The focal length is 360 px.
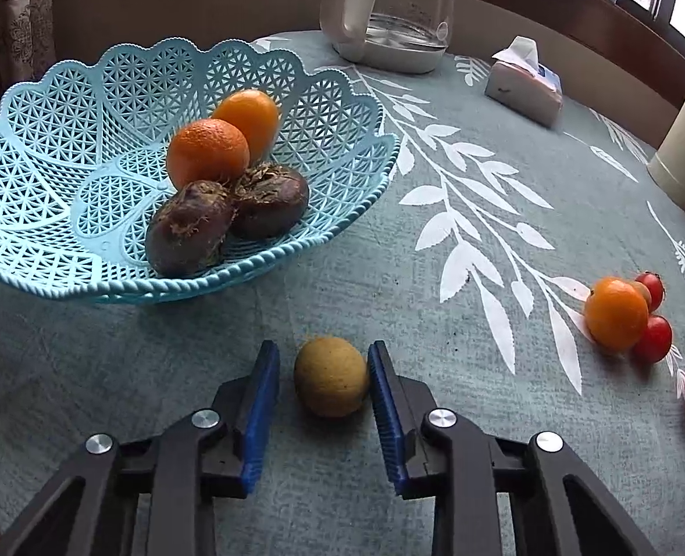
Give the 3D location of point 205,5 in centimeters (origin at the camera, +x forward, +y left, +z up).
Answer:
(48.9, 24.9, 51.0)

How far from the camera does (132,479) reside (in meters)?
0.061

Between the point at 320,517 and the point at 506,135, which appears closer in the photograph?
the point at 320,517

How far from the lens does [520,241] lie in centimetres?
20.4

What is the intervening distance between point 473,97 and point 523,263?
0.250 metres

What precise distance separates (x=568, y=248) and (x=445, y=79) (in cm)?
27.2

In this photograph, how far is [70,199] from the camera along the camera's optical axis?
0.488 ft

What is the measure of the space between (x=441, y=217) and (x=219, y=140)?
129 millimetres

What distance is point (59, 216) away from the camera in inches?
5.41

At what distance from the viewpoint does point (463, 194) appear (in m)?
0.221

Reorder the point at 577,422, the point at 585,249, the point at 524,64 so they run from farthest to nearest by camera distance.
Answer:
the point at 524,64
the point at 585,249
the point at 577,422

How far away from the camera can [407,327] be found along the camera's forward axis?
151 millimetres

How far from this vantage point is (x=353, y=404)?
110mm

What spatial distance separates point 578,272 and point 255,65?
0.835 ft

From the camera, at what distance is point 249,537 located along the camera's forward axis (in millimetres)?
88

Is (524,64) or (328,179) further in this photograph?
(524,64)

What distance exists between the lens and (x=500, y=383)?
142 millimetres

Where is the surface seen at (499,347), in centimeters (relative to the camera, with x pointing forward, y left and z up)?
(15.4, -7.3, -3.3)

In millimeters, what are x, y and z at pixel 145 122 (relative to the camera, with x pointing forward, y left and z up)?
(195, 130, 103)

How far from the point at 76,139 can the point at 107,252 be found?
0.315ft

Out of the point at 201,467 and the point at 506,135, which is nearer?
the point at 201,467

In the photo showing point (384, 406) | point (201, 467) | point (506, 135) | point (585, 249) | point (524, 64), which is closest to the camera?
point (201, 467)

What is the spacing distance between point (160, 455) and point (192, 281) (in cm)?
4.1
